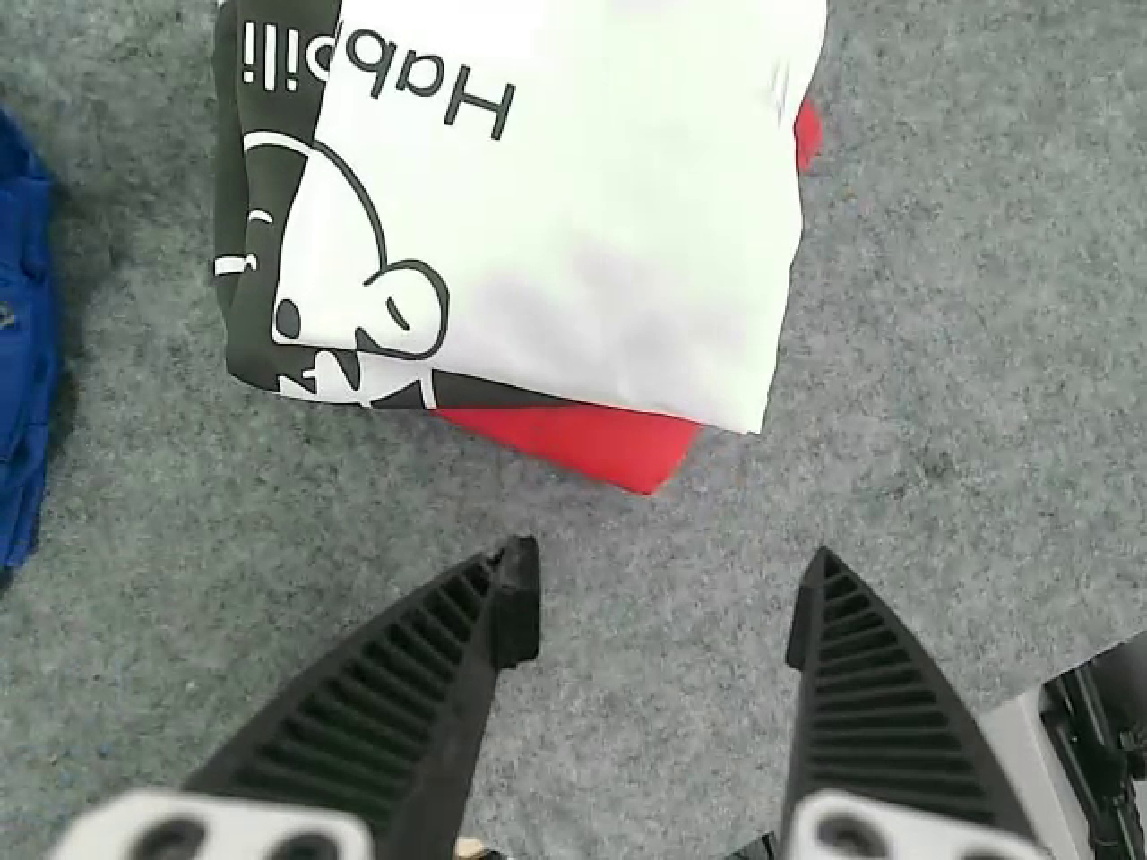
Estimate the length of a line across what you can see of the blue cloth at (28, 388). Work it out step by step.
True size ≈ 12.7 cm
Opposite edges: (28, 146), (28, 554)
Size in the image = 554 − 146 = 408 px
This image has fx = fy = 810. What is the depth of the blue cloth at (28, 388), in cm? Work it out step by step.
Depth = focal length × true size ÷ size in the image = 810 × 12.7 ÷ 408 = 25.2 cm
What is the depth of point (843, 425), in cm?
30.7
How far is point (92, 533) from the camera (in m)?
0.258
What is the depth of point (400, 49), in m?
0.228
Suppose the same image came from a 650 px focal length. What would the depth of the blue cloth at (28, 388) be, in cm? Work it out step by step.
Depth = focal length × true size ÷ size in the image = 650 × 12.7 ÷ 408 = 20.2 cm
